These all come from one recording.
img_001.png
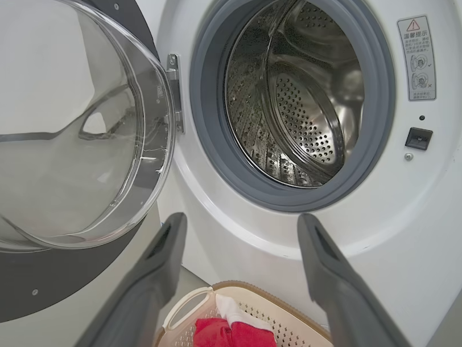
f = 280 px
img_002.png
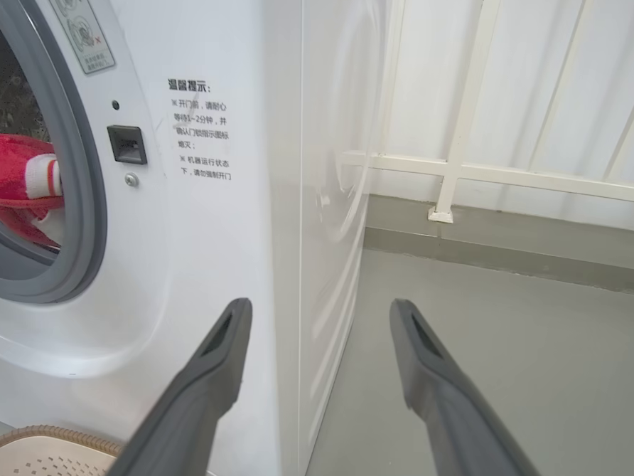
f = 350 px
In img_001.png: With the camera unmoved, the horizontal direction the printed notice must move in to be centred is left.
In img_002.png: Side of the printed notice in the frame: left.
